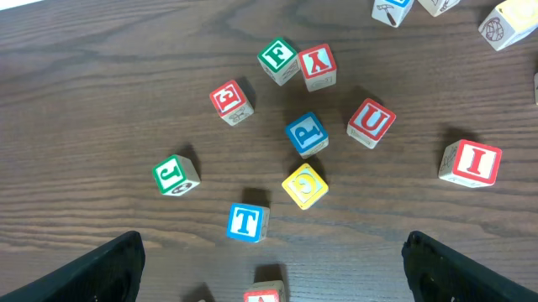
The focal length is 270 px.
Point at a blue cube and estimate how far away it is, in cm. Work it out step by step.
Location: (305, 131)
Opposite edges: (293, 145), (322, 126)
Size in the image = √((322 − 293)² + (145 − 126)²) = 35 px
True size ≈ 3.0 cm
Depth = focal length × true size / size in the image = 270 × 3.0 / 35 = 23.1 cm
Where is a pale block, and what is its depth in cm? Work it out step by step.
Location: (391, 12)
Opposite edges: (372, 13), (407, 13)
Size in the image = 407 − 372 = 35 px
True size ≈ 3.3 cm
Depth = focal length × true size / size in the image = 270 × 3.3 / 35 = 25.5 cm
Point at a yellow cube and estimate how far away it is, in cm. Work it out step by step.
Location: (305, 187)
Opposite edges: (293, 172), (317, 200)
Size in the image = √((317 − 293)² + (200 − 172)²) = 37 px
True size ≈ 3.1 cm
Depth = focal length × true size / size in the image = 270 × 3.1 / 37 = 22.6 cm
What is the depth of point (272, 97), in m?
0.29
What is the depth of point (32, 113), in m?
0.36
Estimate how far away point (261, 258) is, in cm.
26.0
